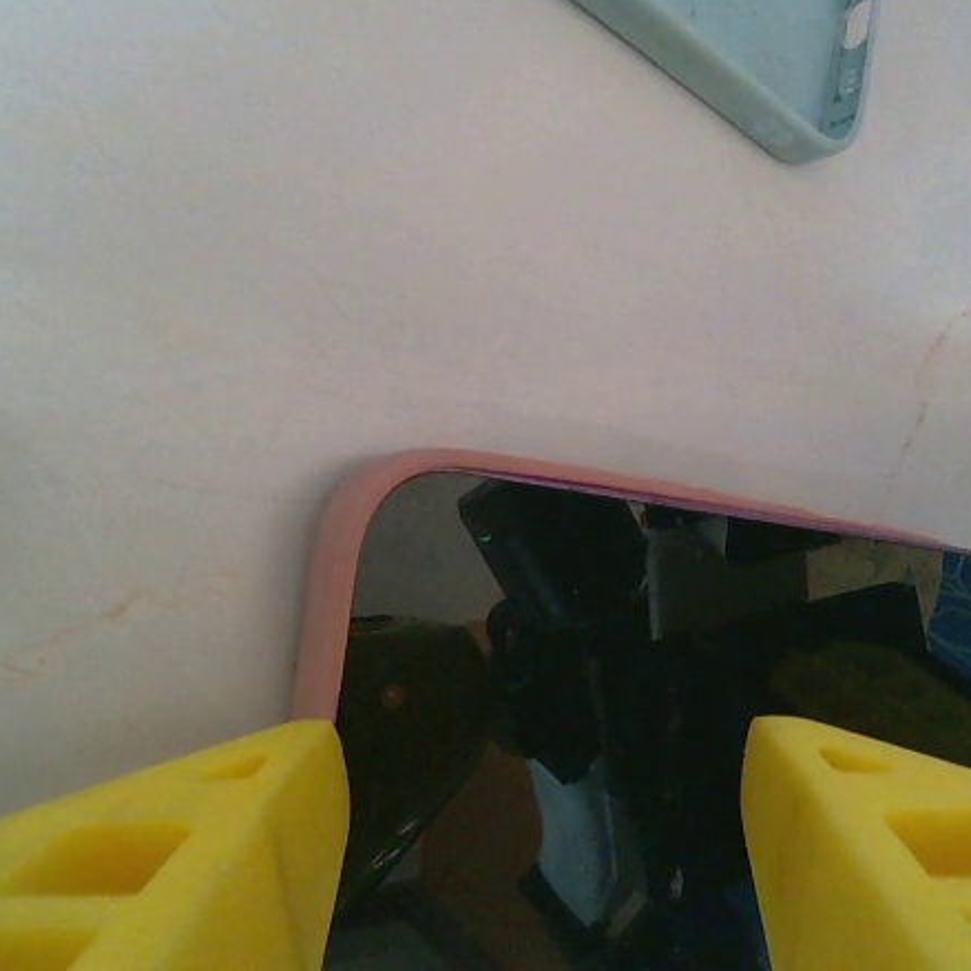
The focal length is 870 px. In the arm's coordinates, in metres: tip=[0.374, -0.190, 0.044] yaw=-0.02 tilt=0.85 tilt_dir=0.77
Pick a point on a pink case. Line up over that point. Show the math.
Pink case: at (324, 618)
Going straight down, the gripper lands at: (483, 744)
Offset right in the picture ≈ -0.018 m
Offset up in the picture ≈ 0.015 m
Picture right, in the arm's axes = (cos(yaw), sin(yaw)) = (cos(-0.02), sin(-0.02)) = (1.000, -0.020)
Picture up, in the arm's axes = (-sin(yaw), cos(yaw)) = (0.020, 1.000)
Move = offset right × picture right + offset up × picture up = -0.018 × (1.000, -0.020) + 0.015 × (0.020, 1.000) = (-0.018, 0.015) m
New position = tip + move = (0.374, -0.190) + (-0.018, 0.015) = (0.356, -0.175) m
Distance to move = √((-0.018)² + 0.015²) = 0.023 m
Lined up before moving (within 0.02 m)? 0.023 ≥ 0.02, so no
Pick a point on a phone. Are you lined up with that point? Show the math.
Phone: at (704, 684)
Going straight down, the gripper lands at: (483, 744)
Offset right in the picture ≈ 0.037 m
Offset up in the picture ≈ 0.003 m
Picture right, in the arm's axes = (cos(yaw), sin(yaw)) = (cos(-0.02), sin(-0.02)) = (1.000, -0.020)
Picture up, in the arm's axes = (-sin(yaw), cos(yaw)) = (0.020, 1.000)
Move = offset right × picture right + offset up × picture up = 0.037 × (1.000, -0.020) + 0.003 × (0.020, 1.000) = (0.037, 0.002) m
New position = tip + move = (0.374, -0.190) + (0.037, 0.002) = (0.411, -0.188) m
Distance to move = √(0.037² + 0.002²) = 0.037 m
Lined up (within 0.02 m)? 0.037 ≥ 0.02, so no
